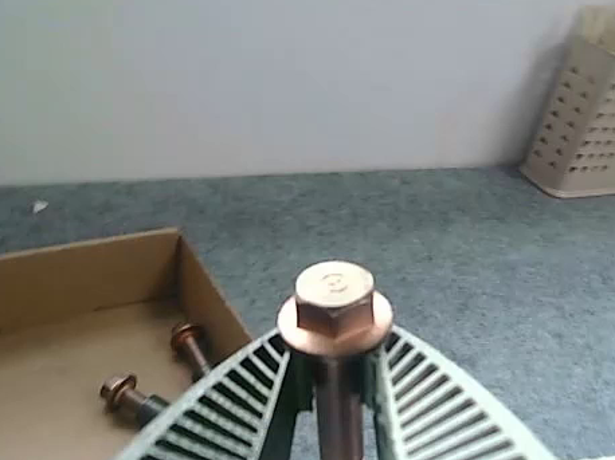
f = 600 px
Query: The spot at <301, 36> vs the bolt at pixel <333, 298>: is the first one nearer the camera? (yes/no)
Result: No
Query: What's the camera depth reading for the spot at <149, 138>? Measure in centimeters.
Result: 50.3 centimetres
Query: Depth to the spot at <196, 114>, please. Measure in centimeters.
Result: 50.6 centimetres
Query: Tell which is farther away: the spot at <34, 393> or the spot at <564, 348>.
Result: The spot at <564, 348>
Query: Figure out whether the spot at <559, 62> or the spot at <126, 278> is nearer the camera.
Result: The spot at <126, 278>
Query: How long would a straight line from the bolt at pixel <333, 298> to the spot at <196, 114> be? Measure in centimeters.
Result: 41.7 centimetres
Query: How far does the spot at <34, 393> sit from the spot at <559, 62>? Measure in centimeters.
Result: 57.0 centimetres
Query: Judging from the image, how far is the spot at <301, 36> from the spot at <126, 278>? Measure in centimeters.
Result: 24.7 centimetres
